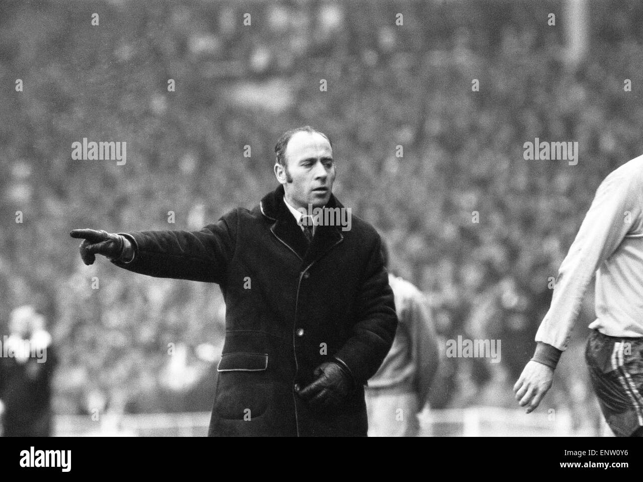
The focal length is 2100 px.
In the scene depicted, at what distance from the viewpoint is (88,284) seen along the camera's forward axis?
25.6 meters

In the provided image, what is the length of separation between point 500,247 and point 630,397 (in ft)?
50.6

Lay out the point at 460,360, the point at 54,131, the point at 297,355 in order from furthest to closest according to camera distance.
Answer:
the point at 54,131 → the point at 460,360 → the point at 297,355

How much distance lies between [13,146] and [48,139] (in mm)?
544

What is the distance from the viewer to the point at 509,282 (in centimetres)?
2054

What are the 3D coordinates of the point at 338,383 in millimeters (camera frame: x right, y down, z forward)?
(63, 511, 7504)

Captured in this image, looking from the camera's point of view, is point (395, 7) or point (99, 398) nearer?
point (99, 398)

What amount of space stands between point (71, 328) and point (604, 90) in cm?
836

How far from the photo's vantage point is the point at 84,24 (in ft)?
119

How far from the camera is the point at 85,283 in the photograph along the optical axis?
25691mm

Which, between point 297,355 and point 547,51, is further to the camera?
point 547,51

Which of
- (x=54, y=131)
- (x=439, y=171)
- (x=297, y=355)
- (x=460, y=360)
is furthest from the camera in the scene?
(x=54, y=131)

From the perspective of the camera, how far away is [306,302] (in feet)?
25.1

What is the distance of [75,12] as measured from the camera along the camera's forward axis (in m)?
36.9

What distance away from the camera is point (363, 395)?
311 inches

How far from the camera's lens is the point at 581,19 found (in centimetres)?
3334

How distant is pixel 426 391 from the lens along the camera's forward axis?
11460mm

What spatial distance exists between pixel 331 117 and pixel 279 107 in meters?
3.29

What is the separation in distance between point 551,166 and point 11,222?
841 centimetres

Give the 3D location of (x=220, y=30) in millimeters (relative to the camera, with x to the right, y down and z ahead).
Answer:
(-1739, -3637, 36283)

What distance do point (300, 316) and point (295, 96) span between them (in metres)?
25.5

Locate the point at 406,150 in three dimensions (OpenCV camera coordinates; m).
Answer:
(1.14, -1.20, 28.00)

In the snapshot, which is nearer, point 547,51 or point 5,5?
point 547,51
